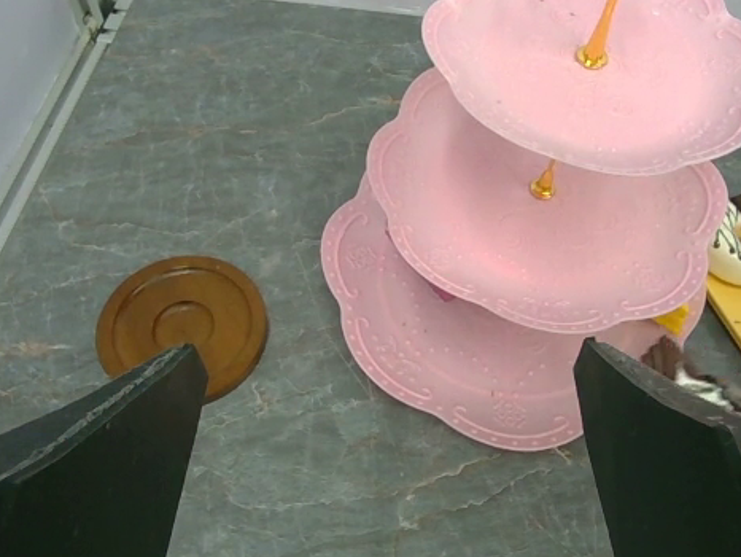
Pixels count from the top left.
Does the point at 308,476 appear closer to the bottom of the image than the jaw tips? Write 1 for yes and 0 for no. 1
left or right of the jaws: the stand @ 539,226 right
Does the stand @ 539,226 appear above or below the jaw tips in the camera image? above
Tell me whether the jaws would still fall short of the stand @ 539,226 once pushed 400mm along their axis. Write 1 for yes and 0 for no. 0
